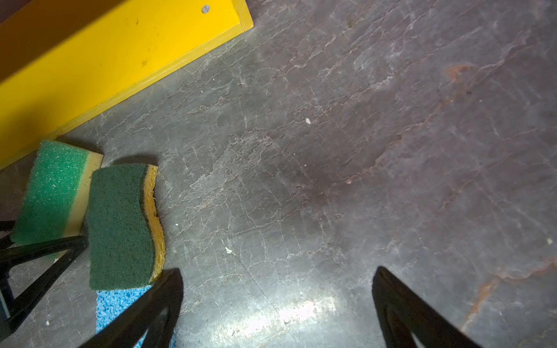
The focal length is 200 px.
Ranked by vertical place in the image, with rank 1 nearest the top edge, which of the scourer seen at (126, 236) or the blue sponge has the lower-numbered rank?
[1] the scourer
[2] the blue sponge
[1]
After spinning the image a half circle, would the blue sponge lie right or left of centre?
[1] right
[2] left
[1]
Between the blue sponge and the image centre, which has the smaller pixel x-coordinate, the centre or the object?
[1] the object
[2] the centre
[1]
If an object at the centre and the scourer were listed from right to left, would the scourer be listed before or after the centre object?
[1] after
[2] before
[1]
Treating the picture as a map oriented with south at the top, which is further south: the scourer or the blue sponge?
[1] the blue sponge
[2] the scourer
[2]
